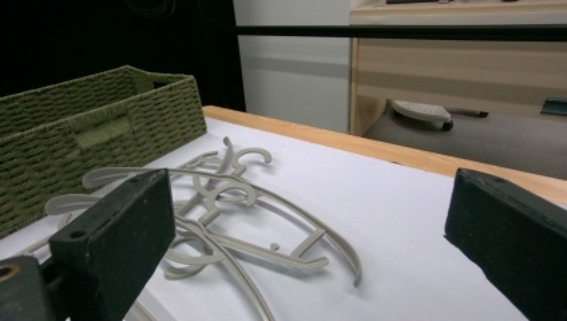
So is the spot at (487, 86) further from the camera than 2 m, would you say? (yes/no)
no
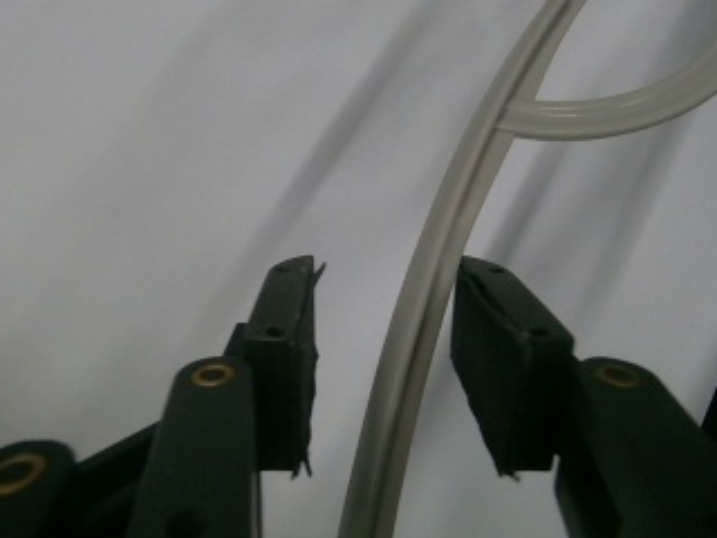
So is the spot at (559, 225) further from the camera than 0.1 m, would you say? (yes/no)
yes
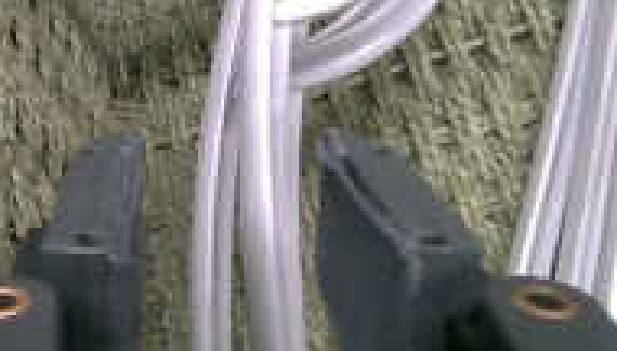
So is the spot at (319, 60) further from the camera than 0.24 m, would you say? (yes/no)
no
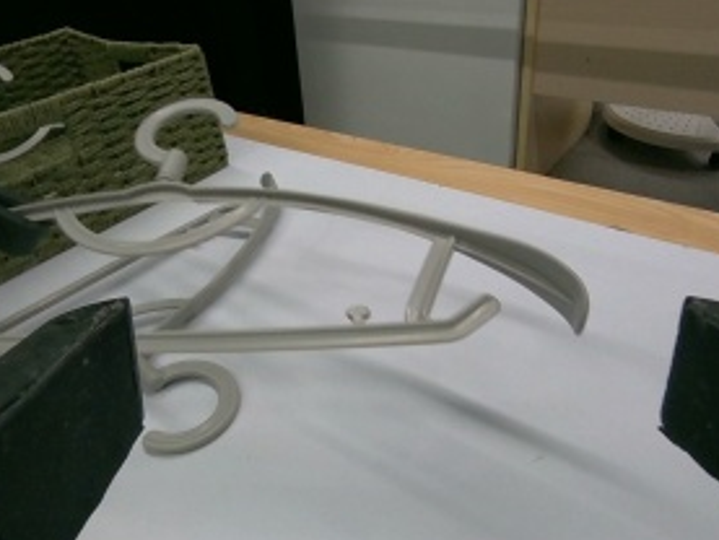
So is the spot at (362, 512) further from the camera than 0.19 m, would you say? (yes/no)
yes
